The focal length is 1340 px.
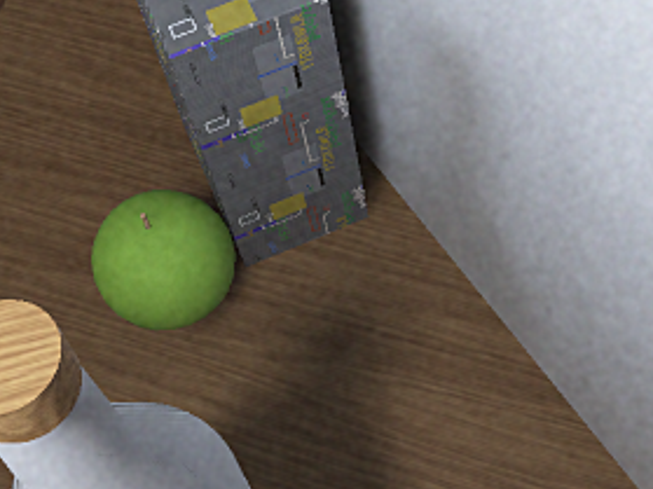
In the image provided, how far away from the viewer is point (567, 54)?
40.9 cm

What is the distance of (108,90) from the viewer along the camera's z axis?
0.73m

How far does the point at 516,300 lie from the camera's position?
0.60 meters

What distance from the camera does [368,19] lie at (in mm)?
569

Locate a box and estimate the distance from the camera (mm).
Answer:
(244, 50), 536 mm

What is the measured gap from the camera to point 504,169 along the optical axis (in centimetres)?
51.8

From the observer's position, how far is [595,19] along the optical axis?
380 millimetres

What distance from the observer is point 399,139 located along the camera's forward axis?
2.052 feet

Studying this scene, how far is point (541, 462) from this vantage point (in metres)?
0.60
